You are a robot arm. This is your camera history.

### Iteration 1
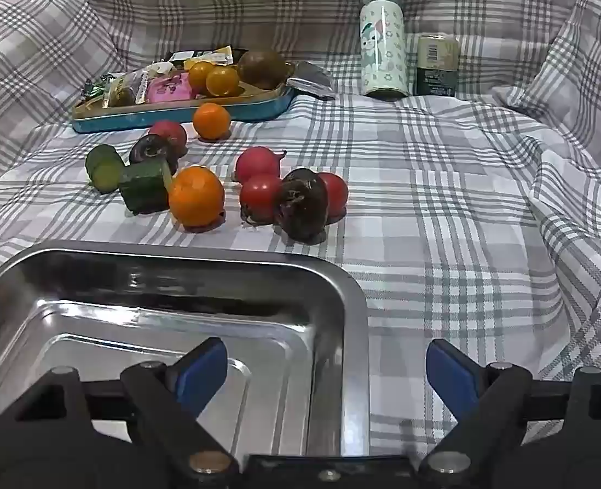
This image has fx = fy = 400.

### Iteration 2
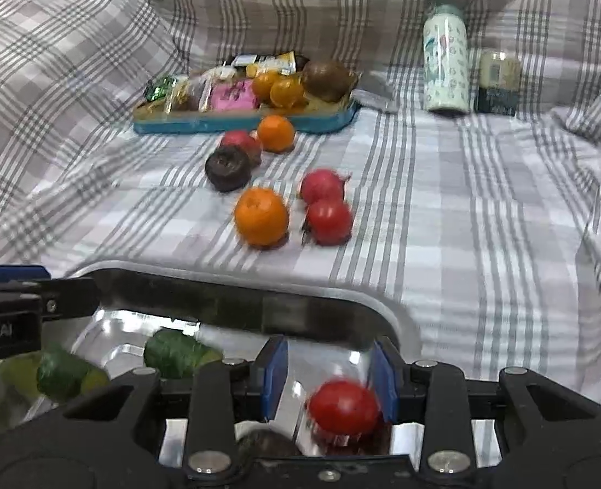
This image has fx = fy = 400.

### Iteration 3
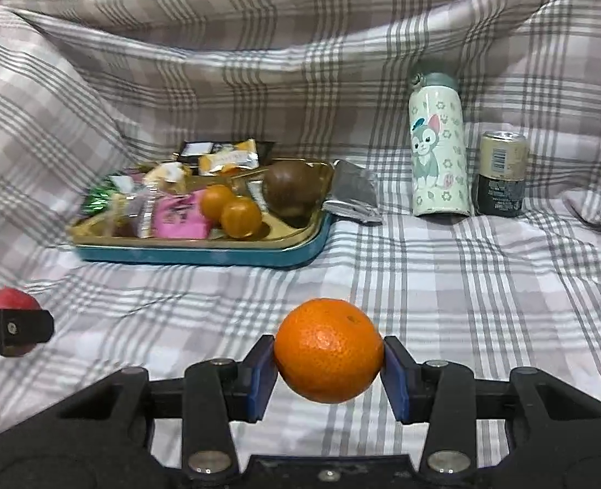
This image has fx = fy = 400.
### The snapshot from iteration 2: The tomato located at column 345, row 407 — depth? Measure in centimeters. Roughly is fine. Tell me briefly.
Approximately 18 centimeters.

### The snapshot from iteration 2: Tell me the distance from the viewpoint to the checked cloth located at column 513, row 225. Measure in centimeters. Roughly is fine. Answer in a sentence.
I'd say 30 centimeters.

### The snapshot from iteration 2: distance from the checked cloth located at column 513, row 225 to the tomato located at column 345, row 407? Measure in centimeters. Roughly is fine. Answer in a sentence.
The distance is about 21 centimeters.

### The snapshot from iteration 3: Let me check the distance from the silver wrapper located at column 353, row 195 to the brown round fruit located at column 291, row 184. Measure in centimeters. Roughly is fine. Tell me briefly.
roughly 8 centimeters

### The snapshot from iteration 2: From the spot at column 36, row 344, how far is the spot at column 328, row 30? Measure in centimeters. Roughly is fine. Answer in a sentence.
It comes to 61 centimeters.

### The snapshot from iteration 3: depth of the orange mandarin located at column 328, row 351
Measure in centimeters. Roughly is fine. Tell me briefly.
12 centimeters, roughly.

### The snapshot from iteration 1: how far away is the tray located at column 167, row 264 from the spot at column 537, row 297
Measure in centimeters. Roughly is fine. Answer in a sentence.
It's about 23 centimeters.

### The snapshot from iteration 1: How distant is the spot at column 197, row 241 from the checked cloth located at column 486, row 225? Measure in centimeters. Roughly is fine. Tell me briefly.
Around 20 centimeters, point to point.

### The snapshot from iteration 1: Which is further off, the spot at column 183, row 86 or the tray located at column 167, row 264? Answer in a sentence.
The spot at column 183, row 86 is the more distant one.

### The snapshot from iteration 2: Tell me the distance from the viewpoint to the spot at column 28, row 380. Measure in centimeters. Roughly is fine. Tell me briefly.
Close to 21 centimeters.

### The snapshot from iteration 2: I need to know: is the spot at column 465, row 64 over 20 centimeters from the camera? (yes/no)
Yes

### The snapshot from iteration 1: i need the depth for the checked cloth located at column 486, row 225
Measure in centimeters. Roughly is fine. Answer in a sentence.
Its depth is about 27 centimeters.

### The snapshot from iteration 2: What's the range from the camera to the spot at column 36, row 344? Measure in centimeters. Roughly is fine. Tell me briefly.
12 centimeters.

